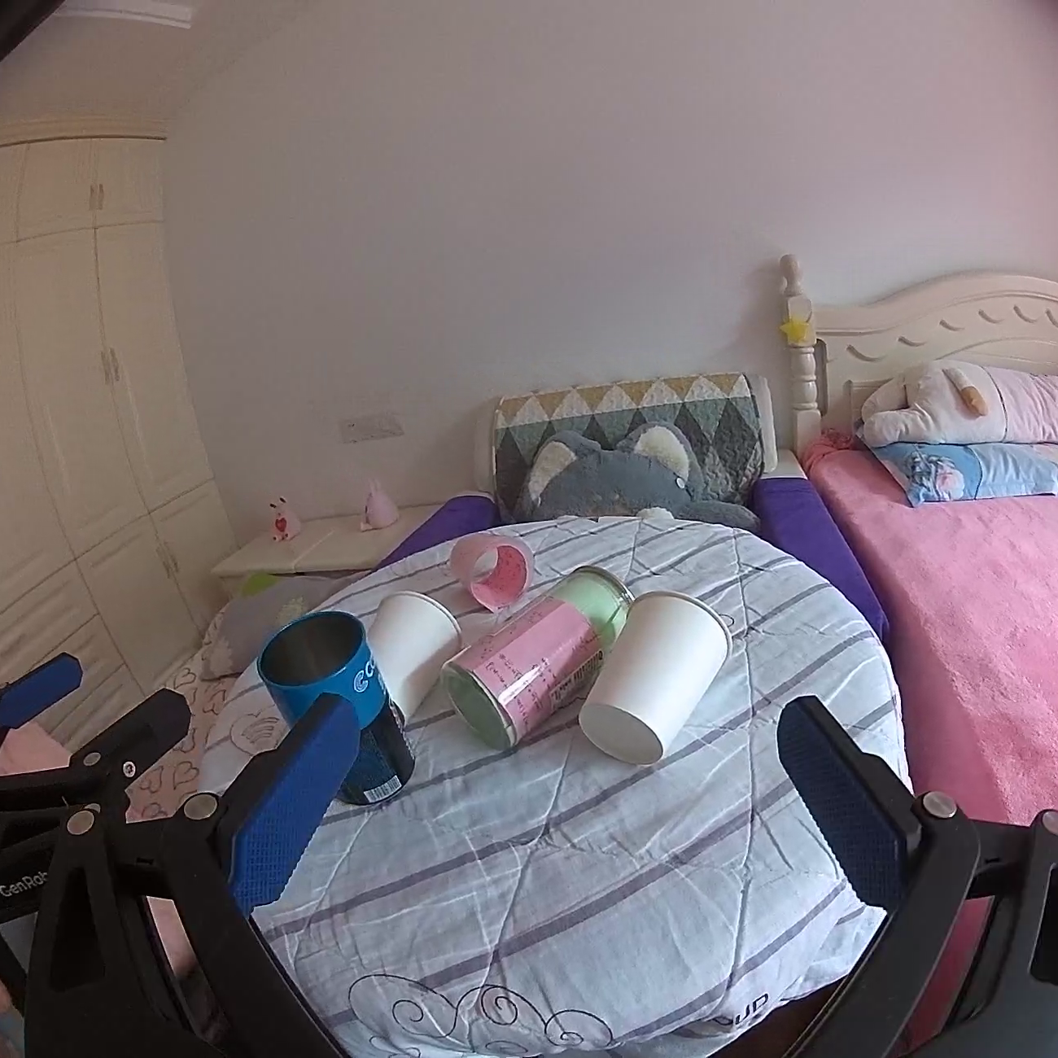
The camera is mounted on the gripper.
Tell me the actual length of the white paper cup at 671,648. A rough figure will do.
Answer: 4 inches
